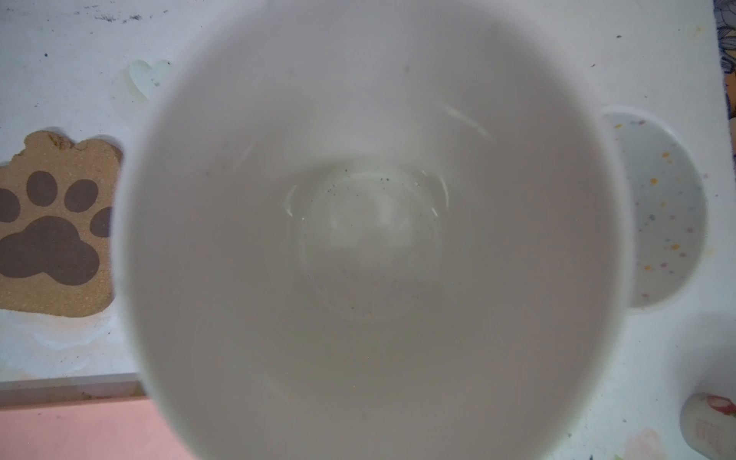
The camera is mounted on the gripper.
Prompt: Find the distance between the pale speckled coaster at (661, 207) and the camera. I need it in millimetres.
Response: roughly 133 mm

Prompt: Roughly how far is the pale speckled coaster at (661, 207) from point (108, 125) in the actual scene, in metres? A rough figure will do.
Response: roughly 0.36 m

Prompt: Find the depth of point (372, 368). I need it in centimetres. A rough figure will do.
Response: roughly 9 cm

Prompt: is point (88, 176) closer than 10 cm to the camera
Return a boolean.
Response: false

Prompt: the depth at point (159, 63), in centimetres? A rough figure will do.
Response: roughly 20 cm

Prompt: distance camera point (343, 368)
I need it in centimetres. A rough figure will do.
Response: roughly 9 cm

